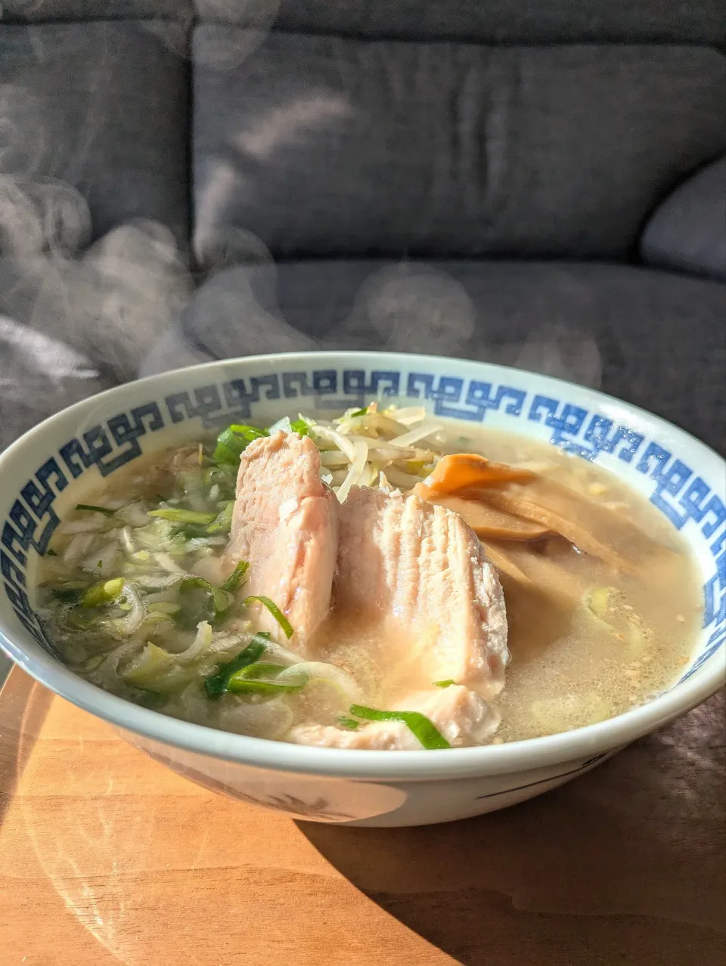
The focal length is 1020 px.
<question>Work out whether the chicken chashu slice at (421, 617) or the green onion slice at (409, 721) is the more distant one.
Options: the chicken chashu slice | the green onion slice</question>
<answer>the chicken chashu slice</answer>
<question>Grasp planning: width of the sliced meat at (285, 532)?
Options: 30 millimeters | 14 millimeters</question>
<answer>30 millimeters</answer>
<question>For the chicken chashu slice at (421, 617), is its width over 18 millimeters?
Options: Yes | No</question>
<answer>Yes</answer>
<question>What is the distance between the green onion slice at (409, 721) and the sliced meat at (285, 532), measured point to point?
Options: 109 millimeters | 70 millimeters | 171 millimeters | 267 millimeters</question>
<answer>70 millimeters</answer>
